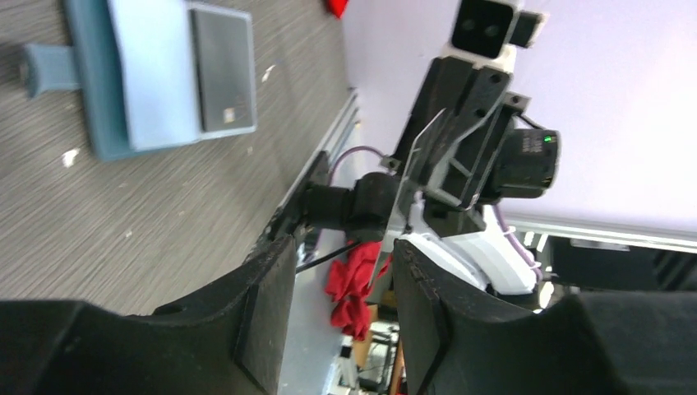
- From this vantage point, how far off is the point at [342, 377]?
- approx. 88.3 cm
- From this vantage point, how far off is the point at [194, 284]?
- approx. 30.9 cm
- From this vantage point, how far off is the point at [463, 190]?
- approx. 25.6 cm
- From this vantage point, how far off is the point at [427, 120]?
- approx. 23.6 cm
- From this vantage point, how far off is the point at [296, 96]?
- approx. 46.7 cm
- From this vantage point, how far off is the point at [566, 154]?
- approx. 68.0 cm
